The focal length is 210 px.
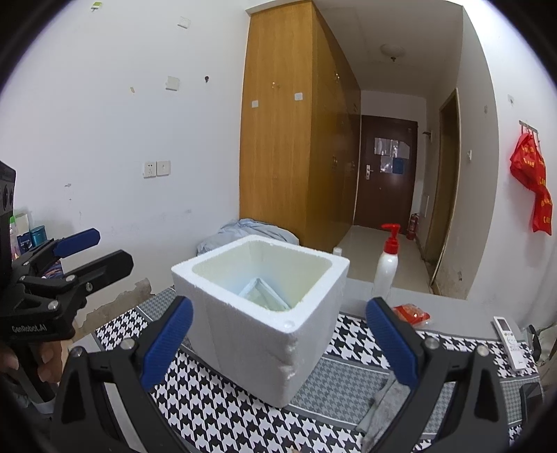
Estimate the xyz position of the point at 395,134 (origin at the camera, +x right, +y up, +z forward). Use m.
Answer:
(2.043, 1.784, 3.002)

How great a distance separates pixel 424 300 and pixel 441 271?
66.84 inches

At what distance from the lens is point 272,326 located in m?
0.17

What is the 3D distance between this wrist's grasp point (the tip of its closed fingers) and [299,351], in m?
0.09

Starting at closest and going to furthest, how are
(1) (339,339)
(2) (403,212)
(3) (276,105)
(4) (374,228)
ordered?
(1) (339,339) → (3) (276,105) → (2) (403,212) → (4) (374,228)

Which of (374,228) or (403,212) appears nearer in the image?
(403,212)

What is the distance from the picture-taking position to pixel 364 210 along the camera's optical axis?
12.052 ft

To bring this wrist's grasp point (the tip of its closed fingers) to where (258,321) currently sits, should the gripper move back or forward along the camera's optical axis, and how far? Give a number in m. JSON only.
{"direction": "forward", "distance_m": 0.045}

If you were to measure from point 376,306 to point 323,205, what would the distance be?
6.033ft

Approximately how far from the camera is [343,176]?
8.025ft

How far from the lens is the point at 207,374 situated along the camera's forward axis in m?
0.26

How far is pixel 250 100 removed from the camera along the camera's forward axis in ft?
4.68

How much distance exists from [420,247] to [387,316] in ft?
10.97

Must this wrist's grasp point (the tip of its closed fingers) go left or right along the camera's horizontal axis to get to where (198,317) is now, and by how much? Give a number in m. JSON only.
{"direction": "left", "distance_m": 0.098}

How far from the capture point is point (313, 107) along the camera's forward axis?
4.174ft

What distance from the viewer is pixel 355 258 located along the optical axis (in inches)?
97.14

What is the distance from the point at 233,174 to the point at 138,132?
86.4 centimetres

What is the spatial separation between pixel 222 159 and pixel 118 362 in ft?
5.18

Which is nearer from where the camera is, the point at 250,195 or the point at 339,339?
the point at 339,339

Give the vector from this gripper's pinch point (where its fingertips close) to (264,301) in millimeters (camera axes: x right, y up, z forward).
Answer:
(-26, -71, 213)

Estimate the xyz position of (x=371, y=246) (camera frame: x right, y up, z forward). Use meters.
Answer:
(1.322, -0.135, 2.831)

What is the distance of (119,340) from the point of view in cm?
28.3

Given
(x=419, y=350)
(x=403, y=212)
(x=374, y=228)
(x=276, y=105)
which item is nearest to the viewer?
(x=419, y=350)

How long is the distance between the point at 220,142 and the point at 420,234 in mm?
3052

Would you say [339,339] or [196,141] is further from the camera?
[196,141]

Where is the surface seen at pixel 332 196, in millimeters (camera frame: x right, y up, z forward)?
(552, 417, 2120)

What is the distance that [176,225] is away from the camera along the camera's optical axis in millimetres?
1227
